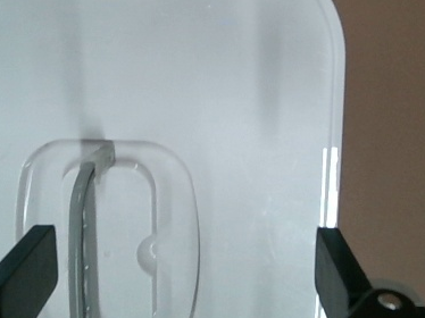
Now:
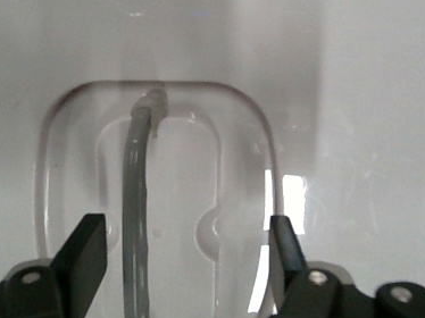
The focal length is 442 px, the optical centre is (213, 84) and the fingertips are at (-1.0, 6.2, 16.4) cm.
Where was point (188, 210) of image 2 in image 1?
[130, 237]
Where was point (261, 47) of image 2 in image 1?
[182, 115]
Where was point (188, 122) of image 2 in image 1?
[129, 170]
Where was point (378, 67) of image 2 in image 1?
[270, 132]
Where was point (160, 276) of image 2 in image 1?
[109, 288]
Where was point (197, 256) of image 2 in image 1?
[138, 272]
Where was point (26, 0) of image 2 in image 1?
[11, 79]
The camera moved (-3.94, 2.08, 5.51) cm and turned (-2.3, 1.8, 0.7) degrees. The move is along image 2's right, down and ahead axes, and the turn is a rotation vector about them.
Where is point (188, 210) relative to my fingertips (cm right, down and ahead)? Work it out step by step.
Same point in image 1: (130, 237)
Lens distortion: small
Corrected for the turn = (130, 237) rotated by (2.3, -1.8, -0.7) degrees = (118, 219)
Disparity in x = 118 − 188 = -70 px
Pixels from centre = 118 − 213 = -95 px
Depth = (focal length × move right − pixels from centre × move ahead) ÷ disparity = (442 × (-3.94) − (-95) × 5.51) ÷ (-70) = (-1741.48 − (-523.45)) ÷ (-70) = -1218.03 ÷ (-70) = 17.4 cm
Right of the camera = (x − centre x) × depth ÷ focal length = (188 − 213) × 17.4 ÷ 442 = -1.0 cm
Down from the camera = (y − centre y) × depth ÷ focal length = (210 − 84) × 17.4 ÷ 442 = 5.0 cm
From the fingertips = (right, down, depth) − fingertips = (-1.0, 5.0, 17.4) − (-1.0, 6.2, 16.4) = (0.0, -1.2, 1.0) cm
Between the fingers? maybe
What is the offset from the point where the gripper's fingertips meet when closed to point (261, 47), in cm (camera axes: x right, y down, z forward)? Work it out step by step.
Same point in image 1: (182, 115)
Lens distortion: small
Corrected for the turn = (182, 115) rotated by (2.3, -1.8, -0.7) degrees = (168, 98)
Disparity in x = 168 − 261 = -93 px
Pixels from centre = 168 − 213 = -45 px
Depth = (focal length × move right − pixels from centre × move ahead) ÷ disparity = (442 × (-3.94) − (-45) × 5.51) ÷ (-93) = (-1741.48 − (-247.95)) ÷ (-93) = -1493.53 ÷ (-93) = 16.1 cm
Right of the camera = (x − centre x) × depth ÷ focal length = (261 − 213) × 16.1 ÷ 442 = 1.7 cm
Down from the camera = (y − centre y) × depth ÷ focal length = (47 − 84) × 16.1 ÷ 442 = -1.3 cm
From the fingertips = (right, down, depth) − fingertips = (1.7, -1.3, 16.1) − (-1.0, 6.2, 16.4) = (2.7, -7.5, -0.3) cm
Between the fingers? no
